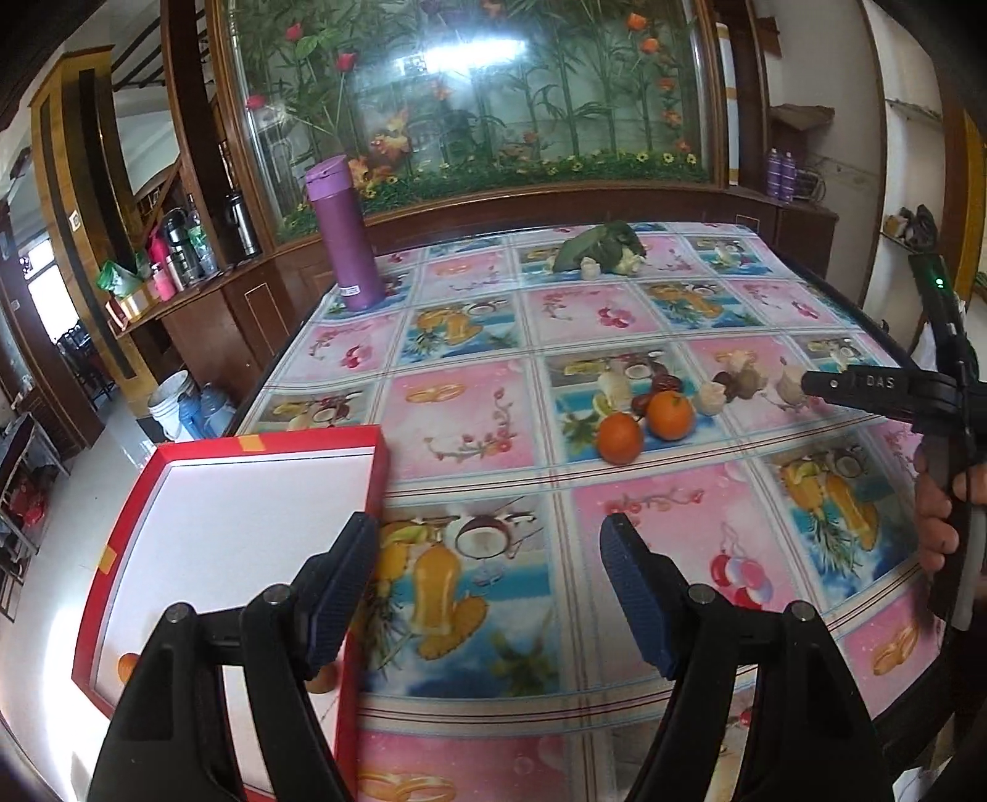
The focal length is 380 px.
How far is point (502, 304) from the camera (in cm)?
43.7
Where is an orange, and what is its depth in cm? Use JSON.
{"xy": [618, 435], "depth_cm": 22.9}
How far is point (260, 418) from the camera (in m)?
0.336
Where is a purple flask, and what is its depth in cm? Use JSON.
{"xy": [334, 198], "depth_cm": 39.4}
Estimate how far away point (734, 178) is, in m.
1.145
